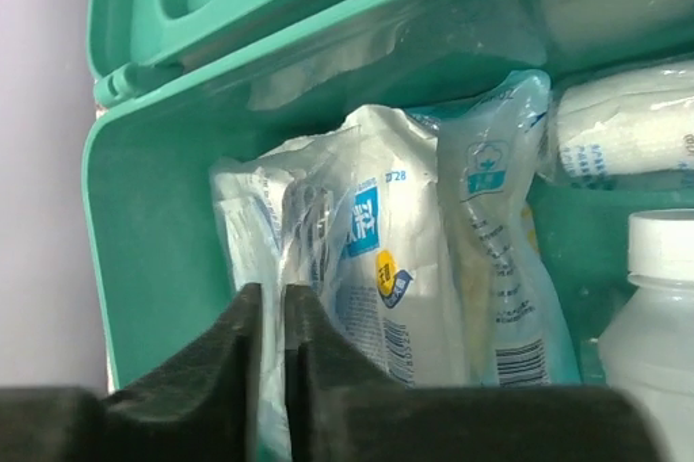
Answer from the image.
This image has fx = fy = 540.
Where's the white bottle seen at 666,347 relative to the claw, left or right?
right
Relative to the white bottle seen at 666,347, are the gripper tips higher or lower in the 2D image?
higher
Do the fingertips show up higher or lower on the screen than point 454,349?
higher
